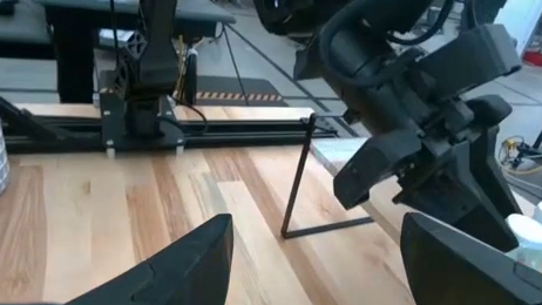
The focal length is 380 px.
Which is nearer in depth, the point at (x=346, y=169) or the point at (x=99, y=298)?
the point at (x=99, y=298)
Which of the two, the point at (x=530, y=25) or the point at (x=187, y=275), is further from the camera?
the point at (x=530, y=25)
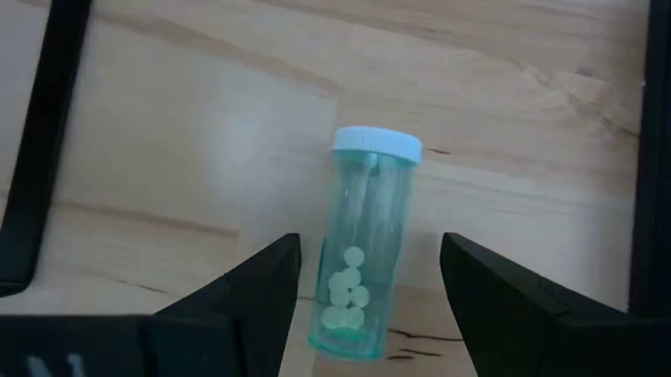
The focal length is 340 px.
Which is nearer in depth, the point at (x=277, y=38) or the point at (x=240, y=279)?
the point at (x=240, y=279)
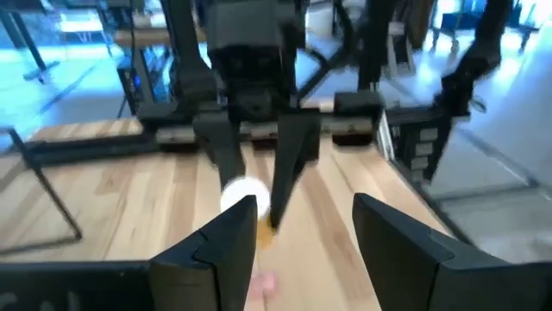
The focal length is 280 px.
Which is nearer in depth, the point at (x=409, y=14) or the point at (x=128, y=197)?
the point at (x=128, y=197)
